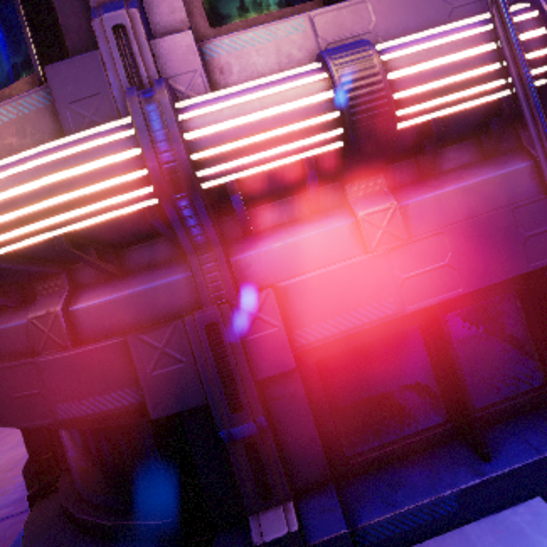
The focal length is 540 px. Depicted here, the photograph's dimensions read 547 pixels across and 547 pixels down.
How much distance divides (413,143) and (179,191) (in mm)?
2201

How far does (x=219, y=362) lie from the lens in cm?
487

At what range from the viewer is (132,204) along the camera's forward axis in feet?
14.1

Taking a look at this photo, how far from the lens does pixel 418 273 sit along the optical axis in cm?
511

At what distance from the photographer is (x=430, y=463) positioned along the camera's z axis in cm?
572

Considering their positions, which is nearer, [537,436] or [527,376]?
[537,436]

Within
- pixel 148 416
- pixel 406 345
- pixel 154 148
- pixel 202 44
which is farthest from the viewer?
pixel 406 345

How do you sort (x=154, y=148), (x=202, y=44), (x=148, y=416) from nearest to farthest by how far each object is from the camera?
(x=154, y=148) → (x=202, y=44) → (x=148, y=416)

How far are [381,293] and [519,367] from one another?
206cm

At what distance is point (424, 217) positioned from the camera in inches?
198

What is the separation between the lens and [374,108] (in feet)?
13.2

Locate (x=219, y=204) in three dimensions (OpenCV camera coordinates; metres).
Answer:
(-0.47, -0.64, 4.82)

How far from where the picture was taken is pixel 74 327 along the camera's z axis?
5329 mm

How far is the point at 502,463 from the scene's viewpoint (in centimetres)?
543

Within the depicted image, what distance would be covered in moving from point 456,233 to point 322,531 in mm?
2971

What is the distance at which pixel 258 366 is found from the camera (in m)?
5.01

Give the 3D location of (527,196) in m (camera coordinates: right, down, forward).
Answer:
(2.47, -0.76, 5.04)

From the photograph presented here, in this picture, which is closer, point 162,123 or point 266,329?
point 162,123

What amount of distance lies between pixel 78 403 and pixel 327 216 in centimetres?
286

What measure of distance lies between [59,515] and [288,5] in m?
6.81

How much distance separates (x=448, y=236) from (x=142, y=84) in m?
3.15

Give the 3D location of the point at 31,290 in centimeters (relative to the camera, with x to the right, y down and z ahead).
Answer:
(-246, 12, 574)
